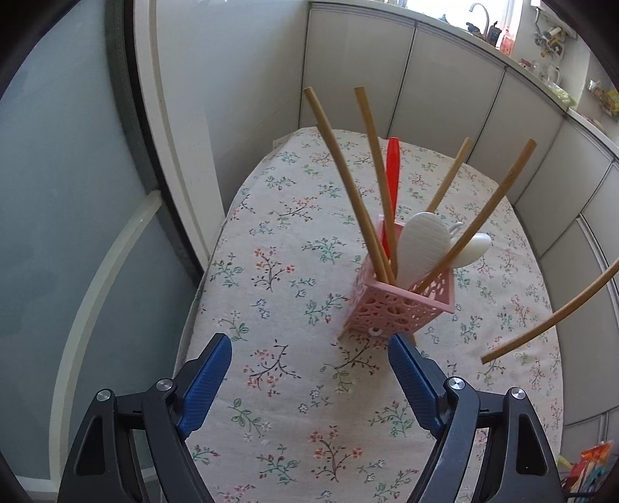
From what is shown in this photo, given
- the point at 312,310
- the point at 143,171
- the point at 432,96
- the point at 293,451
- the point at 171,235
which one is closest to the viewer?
the point at 143,171

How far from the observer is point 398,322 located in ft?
0.68

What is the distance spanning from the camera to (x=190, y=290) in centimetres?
27.0

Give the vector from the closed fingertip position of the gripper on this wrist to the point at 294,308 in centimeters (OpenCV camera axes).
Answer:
(-1.7, 0.5, 12.7)

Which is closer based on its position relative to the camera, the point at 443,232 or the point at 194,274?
the point at 443,232

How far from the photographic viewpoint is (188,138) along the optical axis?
0.17 metres

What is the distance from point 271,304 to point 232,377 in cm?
8.9

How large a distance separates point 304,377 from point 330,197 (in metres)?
0.27

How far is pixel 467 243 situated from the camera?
0.16 metres

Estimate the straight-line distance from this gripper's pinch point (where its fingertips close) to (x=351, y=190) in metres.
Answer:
0.09

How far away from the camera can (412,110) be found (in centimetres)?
75.4

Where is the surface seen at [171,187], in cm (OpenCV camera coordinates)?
(-11.6, -7.1, 16.6)

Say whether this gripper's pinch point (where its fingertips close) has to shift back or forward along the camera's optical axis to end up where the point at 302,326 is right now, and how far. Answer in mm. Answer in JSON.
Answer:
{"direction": "forward", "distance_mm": 116}

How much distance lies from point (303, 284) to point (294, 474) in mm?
207

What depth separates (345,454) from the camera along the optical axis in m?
0.18

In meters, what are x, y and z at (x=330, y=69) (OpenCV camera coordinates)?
(0.080, -0.807, 0.696)

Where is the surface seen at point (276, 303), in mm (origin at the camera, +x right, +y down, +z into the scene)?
(-37, 34, 258)

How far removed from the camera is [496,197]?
133mm

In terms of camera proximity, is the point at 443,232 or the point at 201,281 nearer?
the point at 443,232

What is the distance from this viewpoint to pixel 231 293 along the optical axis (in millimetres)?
253

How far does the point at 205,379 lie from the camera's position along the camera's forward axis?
0.263 feet

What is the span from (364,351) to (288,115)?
882 millimetres

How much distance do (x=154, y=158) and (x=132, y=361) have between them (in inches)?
6.91

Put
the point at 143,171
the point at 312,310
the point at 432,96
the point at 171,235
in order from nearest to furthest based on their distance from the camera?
1. the point at 143,171
2. the point at 171,235
3. the point at 312,310
4. the point at 432,96

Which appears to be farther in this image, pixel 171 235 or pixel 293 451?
pixel 171 235

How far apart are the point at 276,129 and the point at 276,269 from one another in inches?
25.91

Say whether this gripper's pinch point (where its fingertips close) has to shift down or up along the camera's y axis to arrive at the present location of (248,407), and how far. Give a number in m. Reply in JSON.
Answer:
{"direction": "down", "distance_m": 0.095}
